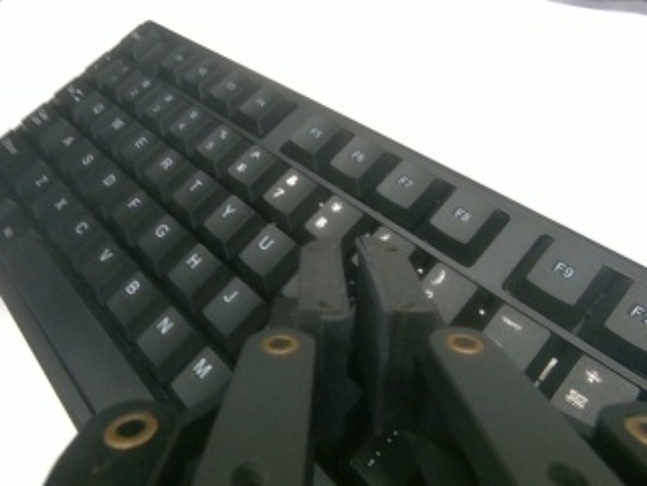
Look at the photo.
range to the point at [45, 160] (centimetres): 18.1
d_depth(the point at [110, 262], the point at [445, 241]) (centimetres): 2.2
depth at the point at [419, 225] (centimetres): 12.5
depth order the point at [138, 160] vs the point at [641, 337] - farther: point at [138, 160]
